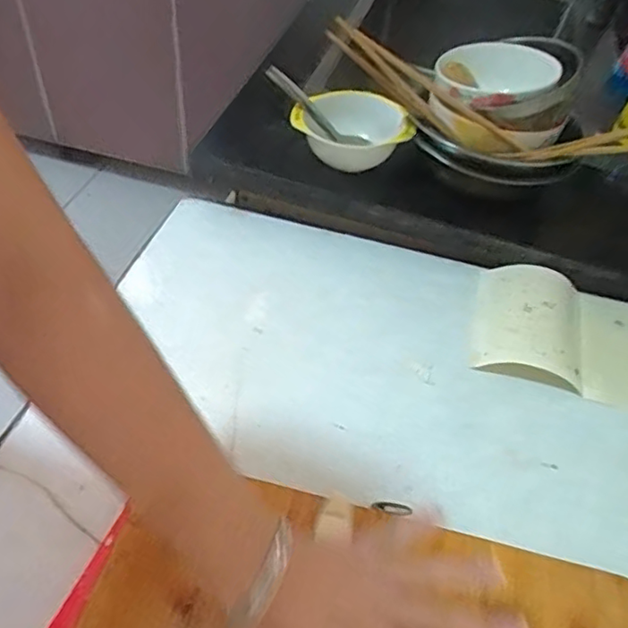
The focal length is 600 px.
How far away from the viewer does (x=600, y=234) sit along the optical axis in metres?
0.638

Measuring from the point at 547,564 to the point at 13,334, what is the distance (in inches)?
15.12

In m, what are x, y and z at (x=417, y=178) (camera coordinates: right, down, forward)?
(0.113, -0.148, 0.662)

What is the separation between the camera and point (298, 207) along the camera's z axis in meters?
0.702

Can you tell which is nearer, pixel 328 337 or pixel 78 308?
pixel 78 308

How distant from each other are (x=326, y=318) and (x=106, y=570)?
1.027 feet

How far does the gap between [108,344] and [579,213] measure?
51.8 cm

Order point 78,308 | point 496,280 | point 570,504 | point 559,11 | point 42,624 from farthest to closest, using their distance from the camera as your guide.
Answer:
point 559,11
point 496,280
point 570,504
point 42,624
point 78,308

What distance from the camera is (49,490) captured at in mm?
469

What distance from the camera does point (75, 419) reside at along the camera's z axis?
0.317 meters

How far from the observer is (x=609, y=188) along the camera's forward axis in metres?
0.775

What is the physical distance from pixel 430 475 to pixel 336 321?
0.619ft

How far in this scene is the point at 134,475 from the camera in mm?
321

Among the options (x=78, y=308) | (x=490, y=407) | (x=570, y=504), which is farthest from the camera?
(x=490, y=407)

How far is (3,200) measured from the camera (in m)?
0.279

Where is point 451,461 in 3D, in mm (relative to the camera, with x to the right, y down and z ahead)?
(117, 125, 514)

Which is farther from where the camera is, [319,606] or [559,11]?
[559,11]

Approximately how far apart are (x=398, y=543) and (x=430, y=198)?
394mm

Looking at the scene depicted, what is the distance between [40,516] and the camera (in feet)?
1.504

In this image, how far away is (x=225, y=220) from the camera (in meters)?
0.727

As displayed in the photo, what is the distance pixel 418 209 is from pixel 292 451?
30.6 cm

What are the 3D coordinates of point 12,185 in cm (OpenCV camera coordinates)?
(-14.2, -6.0, 28.2)

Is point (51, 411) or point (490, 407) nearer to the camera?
point (51, 411)
